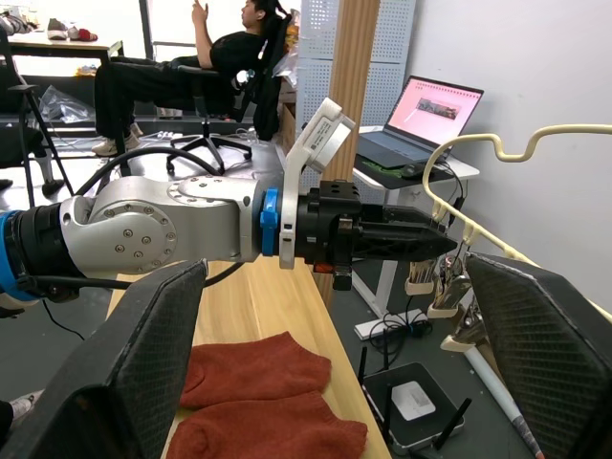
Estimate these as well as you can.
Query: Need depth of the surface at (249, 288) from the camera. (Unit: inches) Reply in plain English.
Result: It's roughly 21.2 inches from the lens.
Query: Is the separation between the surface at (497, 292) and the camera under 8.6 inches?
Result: Yes
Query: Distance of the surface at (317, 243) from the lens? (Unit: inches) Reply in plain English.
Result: Maybe 9.5 inches.
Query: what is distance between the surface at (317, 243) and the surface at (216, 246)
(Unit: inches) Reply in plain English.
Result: That's roughly 2.6 inches.
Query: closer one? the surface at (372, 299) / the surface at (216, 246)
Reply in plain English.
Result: The surface at (216, 246) is closer.
